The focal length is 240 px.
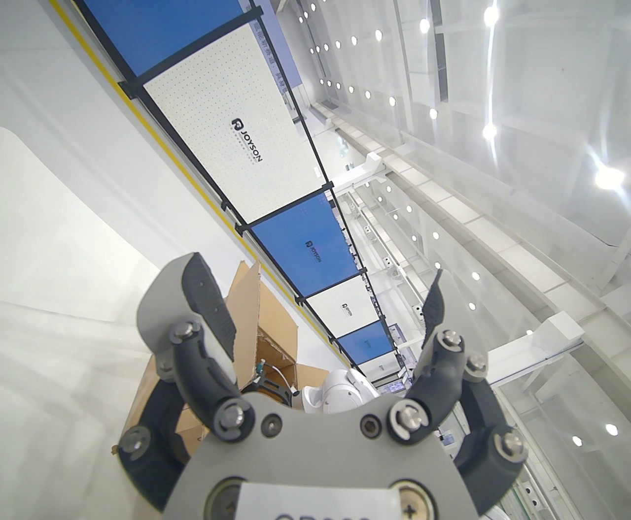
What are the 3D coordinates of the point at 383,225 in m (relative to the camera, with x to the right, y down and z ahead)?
(2.230, -1.255, 8.500)

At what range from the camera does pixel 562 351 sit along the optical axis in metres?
4.41

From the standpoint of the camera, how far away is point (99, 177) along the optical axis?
1.21 meters

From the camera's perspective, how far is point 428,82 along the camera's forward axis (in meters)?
5.85

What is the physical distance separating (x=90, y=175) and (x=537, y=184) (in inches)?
286.10

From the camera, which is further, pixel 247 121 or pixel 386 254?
pixel 386 254

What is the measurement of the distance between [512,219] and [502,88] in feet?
9.99

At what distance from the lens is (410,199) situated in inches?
299.34

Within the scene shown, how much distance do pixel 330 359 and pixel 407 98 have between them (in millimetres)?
7294

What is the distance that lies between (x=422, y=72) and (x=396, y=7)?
1.68m

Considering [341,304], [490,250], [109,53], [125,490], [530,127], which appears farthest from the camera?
[490,250]

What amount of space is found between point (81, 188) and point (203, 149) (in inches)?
47.45

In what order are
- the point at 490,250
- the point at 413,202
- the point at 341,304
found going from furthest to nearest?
the point at 413,202 > the point at 490,250 > the point at 341,304

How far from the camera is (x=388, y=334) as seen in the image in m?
4.54

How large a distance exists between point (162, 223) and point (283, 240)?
1475 mm

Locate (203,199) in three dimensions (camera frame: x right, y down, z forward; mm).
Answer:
(-1115, -570, 2182)

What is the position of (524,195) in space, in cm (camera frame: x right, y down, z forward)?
(475.6, -151.8, 532.1)

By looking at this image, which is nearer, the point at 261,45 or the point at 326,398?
the point at 326,398

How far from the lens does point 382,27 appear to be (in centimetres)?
601.8

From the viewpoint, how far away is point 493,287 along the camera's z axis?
594.0 cm

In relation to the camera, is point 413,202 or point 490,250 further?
point 413,202

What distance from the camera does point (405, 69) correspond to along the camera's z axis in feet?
20.21

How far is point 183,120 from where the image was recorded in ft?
6.32
